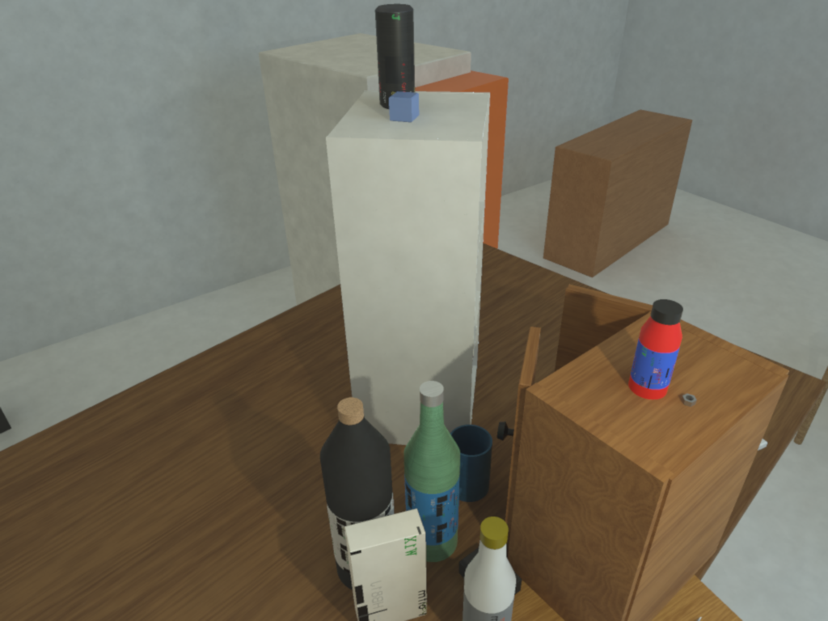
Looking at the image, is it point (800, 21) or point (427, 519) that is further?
point (800, 21)

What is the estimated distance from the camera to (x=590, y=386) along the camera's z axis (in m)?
0.70

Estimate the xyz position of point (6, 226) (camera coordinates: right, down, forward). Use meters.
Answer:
(-1.709, -0.354, 2.554)

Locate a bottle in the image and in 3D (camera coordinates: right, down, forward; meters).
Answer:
[354, 478], at (-0.071, 0.200, 0.725)

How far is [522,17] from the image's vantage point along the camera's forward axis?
3.64 m

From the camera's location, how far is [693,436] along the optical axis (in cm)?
63.2

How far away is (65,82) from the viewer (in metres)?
2.45

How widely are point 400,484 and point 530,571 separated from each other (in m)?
0.26

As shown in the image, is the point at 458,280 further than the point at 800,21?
No

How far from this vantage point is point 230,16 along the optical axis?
2699 mm

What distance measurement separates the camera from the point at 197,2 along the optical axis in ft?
8.52

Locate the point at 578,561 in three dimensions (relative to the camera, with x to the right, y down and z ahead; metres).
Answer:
(0.200, 0.305, 0.740)

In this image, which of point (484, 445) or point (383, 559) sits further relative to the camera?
point (484, 445)

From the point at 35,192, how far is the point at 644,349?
2705mm

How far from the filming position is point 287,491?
100.5 cm

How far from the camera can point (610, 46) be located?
4.19 meters

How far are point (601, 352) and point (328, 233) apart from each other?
1694 mm

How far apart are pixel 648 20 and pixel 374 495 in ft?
13.88
